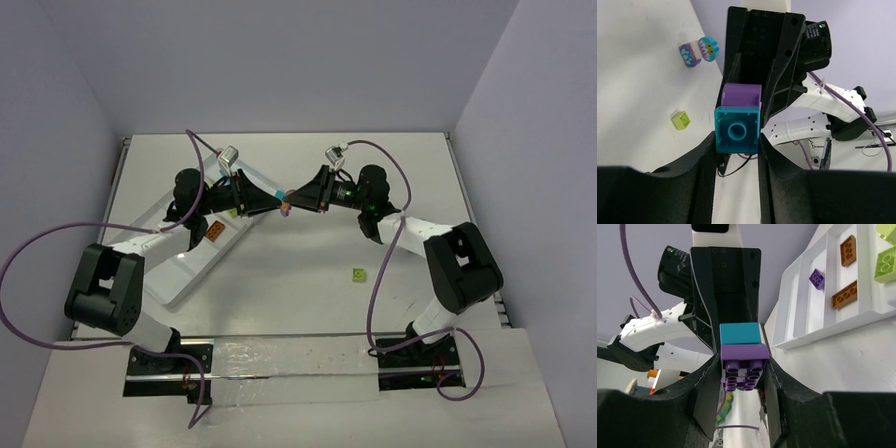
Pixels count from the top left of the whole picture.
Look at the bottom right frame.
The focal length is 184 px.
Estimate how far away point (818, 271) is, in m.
0.453
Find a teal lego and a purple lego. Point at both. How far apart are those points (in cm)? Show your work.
Teal lego: at (739, 335), depth ≈ 13.8 cm
Purple lego: at (817, 278), depth ≈ 45.3 cm
Difference across the image ≈ 22.4 cm
Depth difference = 45.3 − 13.8 = 31.5 cm
Total distance = √(difference across the image² + depth difference²) = √(22.4² + 31.5²) = 38.7 cm
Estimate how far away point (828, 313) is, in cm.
37.9
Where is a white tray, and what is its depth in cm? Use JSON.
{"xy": [803, 336], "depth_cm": 41.5}
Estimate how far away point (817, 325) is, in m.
0.436
